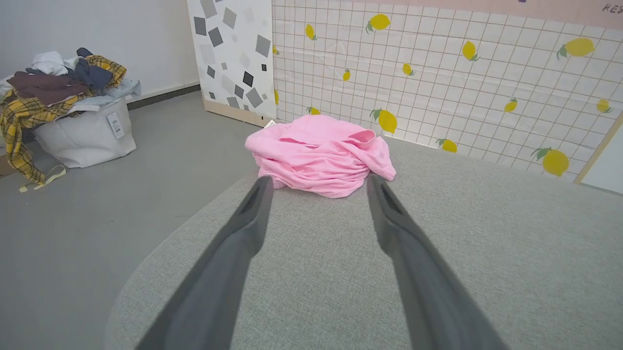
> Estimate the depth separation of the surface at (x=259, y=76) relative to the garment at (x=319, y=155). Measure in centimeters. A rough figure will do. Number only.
84
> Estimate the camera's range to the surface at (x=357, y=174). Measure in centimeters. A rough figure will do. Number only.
35
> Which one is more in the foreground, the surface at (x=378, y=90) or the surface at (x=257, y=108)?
surface at (x=378, y=90)
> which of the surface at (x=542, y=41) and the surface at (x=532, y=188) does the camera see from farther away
surface at (x=542, y=41)
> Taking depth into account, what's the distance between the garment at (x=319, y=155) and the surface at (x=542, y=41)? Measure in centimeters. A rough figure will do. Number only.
82
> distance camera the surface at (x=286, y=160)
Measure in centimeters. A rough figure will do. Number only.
33
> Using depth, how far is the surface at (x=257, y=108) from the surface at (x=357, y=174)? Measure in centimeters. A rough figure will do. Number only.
105
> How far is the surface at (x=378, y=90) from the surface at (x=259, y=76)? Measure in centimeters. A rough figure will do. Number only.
59
